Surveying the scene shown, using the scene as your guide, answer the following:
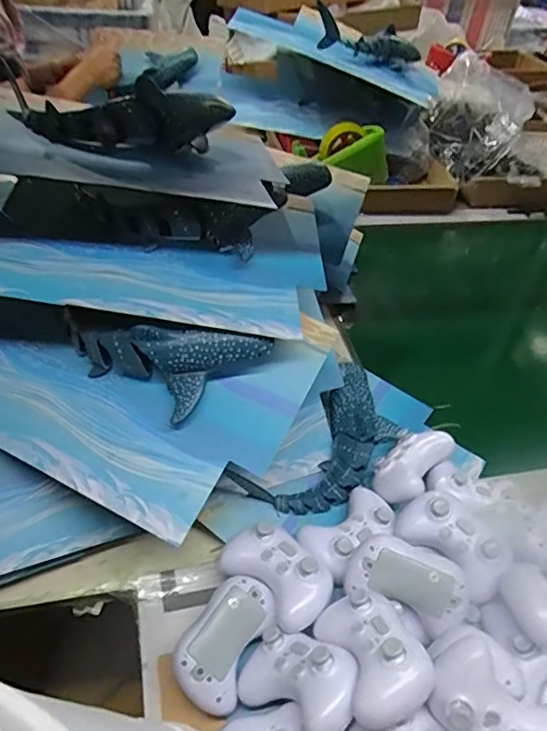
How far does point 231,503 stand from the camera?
0.613 meters

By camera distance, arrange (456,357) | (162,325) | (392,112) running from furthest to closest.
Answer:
(456,357)
(392,112)
(162,325)

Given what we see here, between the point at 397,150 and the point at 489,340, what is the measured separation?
1.954 feet

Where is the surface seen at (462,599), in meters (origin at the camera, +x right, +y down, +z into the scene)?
(0.171, 0.212, 0.498)

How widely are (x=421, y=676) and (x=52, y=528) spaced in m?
0.359

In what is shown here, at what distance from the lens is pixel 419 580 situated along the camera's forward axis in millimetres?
507

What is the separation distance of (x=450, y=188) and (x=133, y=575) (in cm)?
102.6

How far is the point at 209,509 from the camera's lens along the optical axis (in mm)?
609

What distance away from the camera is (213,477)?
0.523m

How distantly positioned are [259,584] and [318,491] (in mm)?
134

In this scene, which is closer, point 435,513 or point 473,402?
point 435,513

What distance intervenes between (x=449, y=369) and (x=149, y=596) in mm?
1249

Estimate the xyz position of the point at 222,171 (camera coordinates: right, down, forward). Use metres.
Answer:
(-0.058, -0.220, 0.624)

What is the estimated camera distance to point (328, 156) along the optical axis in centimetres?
117.2

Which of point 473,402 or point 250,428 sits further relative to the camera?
point 473,402

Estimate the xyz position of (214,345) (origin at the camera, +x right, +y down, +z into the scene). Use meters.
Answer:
(-0.057, -0.019, 0.531)

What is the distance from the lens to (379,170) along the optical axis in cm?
117.9

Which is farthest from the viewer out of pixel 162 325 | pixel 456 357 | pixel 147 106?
pixel 456 357

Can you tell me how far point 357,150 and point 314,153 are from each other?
0.098 m

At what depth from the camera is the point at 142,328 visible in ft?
1.673

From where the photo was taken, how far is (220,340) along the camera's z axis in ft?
1.746

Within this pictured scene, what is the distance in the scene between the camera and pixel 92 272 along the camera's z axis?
0.532 meters

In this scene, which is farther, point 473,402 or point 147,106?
point 473,402
